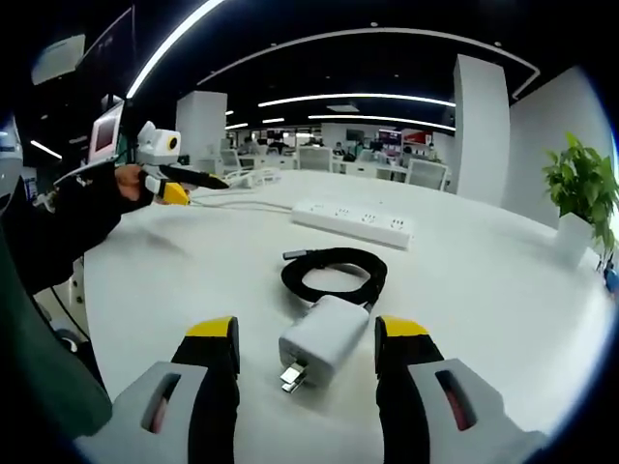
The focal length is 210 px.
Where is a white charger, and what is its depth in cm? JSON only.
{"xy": [316, 345], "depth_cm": 9.2}
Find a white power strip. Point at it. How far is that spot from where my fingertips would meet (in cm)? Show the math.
Where the fingertips would meet: pixel (324, 316), depth ≈ 12.8 cm
White power strip: pixel (353, 221), depth ≈ 31.3 cm
Ahead = object depth - fingertip depth = 31.3 - 12.8 = 18.5 cm
Right of the fingertips ≈ 6.0 cm
Down from the fingertips ≈ -7.2 cm
Total distance = √(ahead² + right² + down²) = √(18.5² + 6.0² + (-7.2)²) = 20.7 cm
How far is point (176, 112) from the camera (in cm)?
404.6
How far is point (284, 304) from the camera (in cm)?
17.0
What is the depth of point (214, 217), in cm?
39.7
